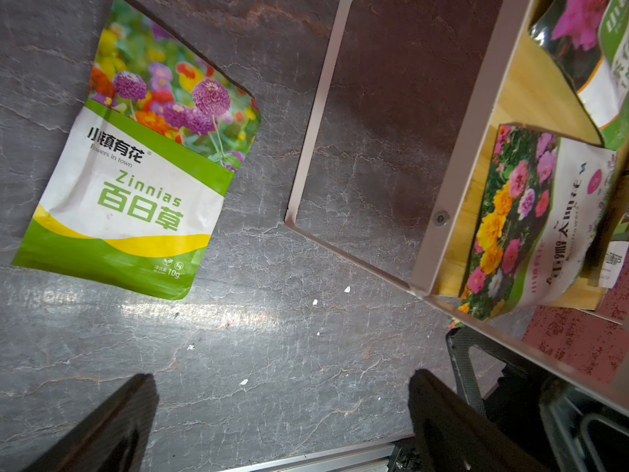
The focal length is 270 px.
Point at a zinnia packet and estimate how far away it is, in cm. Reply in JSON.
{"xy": [164, 126], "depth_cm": 19.5}
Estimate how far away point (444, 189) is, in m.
0.129
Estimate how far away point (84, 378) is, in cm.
22.3
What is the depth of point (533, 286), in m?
0.172
